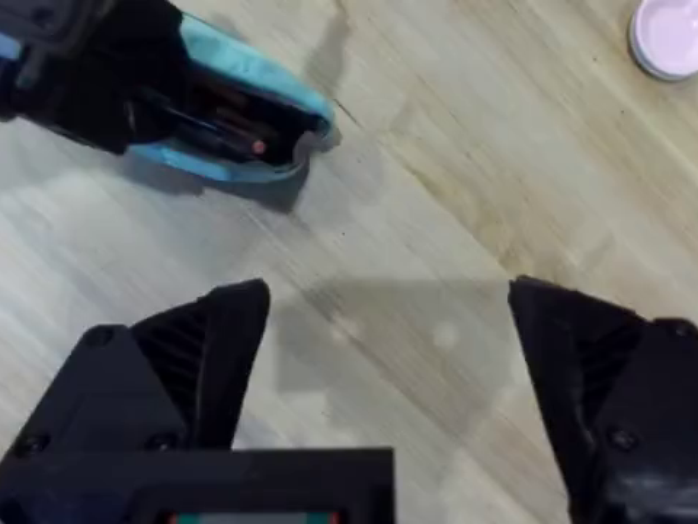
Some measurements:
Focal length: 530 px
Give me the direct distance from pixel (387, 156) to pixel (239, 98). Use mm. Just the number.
137
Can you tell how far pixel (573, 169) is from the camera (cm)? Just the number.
45.3
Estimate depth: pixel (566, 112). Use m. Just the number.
0.454
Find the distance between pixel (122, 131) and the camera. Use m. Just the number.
0.287
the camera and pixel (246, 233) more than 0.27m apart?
Yes
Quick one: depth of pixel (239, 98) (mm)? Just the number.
359
